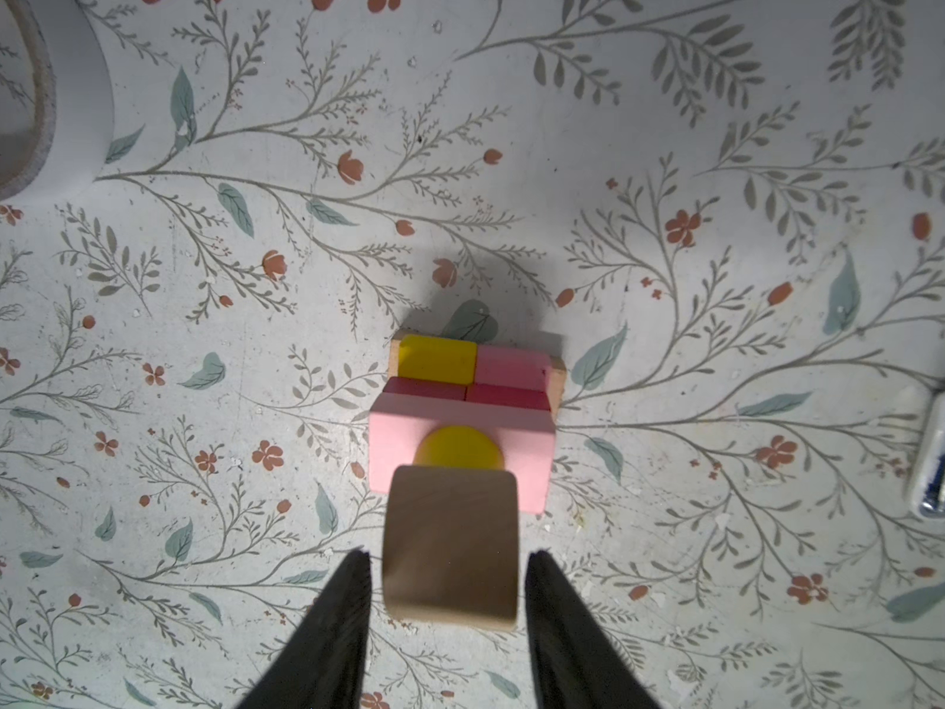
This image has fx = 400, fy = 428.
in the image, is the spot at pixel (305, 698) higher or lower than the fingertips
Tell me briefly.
In the image, the spot at pixel (305, 698) appears lower than the fingertips.
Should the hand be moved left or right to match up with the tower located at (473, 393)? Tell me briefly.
Hmm, right.
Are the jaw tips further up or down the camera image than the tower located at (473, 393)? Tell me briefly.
In the camera image, the jaw tips appear further down.
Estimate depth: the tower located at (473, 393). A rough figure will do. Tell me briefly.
About 146 millimetres from the camera.
